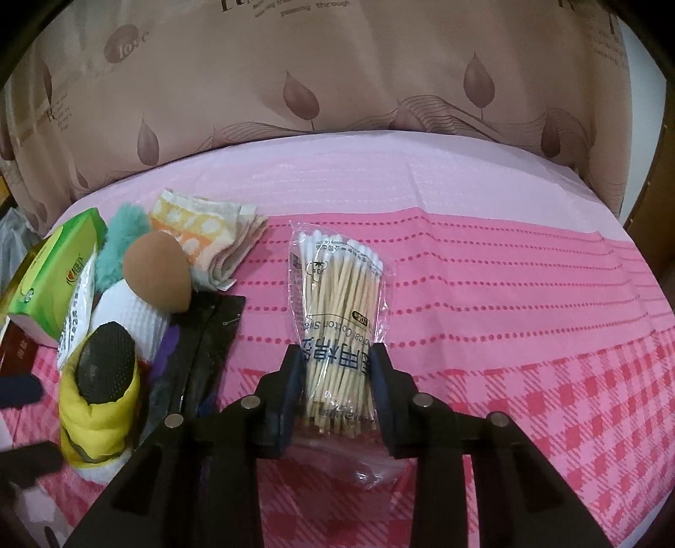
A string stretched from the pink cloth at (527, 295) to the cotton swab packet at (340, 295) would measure 5 inches.
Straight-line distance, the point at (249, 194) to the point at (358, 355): 8 inches.
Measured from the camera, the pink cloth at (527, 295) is 5 inches away.
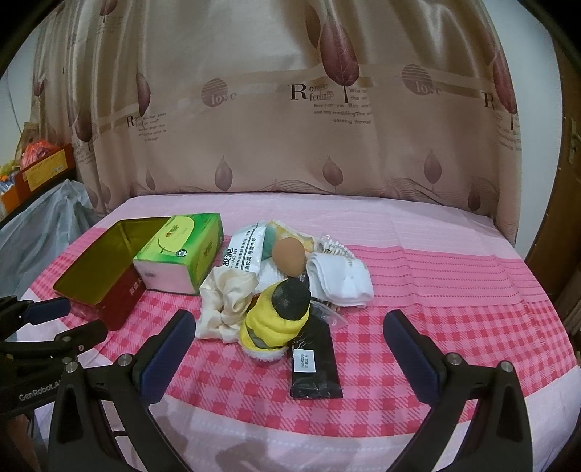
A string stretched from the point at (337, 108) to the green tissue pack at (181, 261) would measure 15 inches.
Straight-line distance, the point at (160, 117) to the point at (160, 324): 21 inches.
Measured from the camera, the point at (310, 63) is 14 inches away.
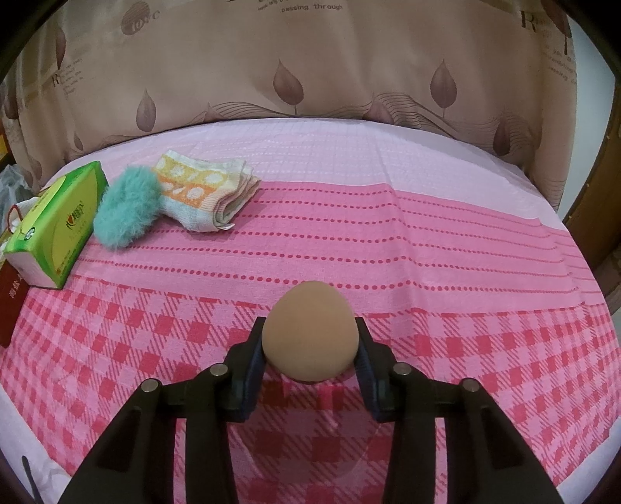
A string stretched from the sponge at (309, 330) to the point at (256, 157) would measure 9 inches.
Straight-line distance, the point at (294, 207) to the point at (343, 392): 6 inches.
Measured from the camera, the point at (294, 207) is 7 inches away.
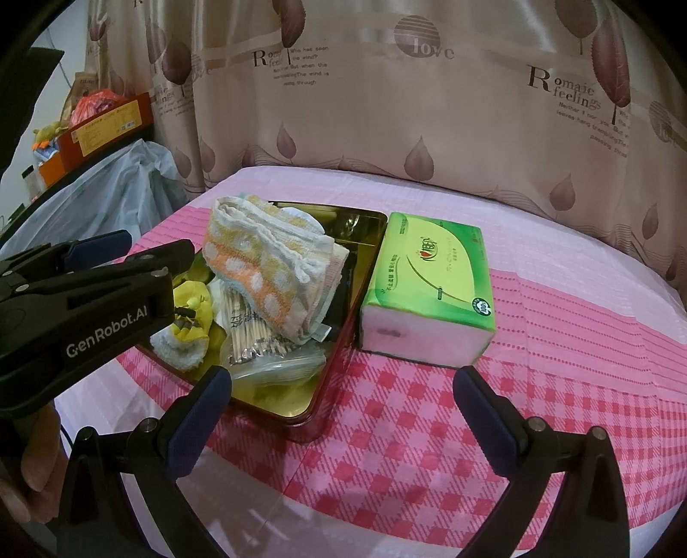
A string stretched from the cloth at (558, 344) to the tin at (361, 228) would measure 10 inches.
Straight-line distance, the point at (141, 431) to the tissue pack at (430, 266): 8 inches.
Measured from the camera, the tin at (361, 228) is 12 inches away.
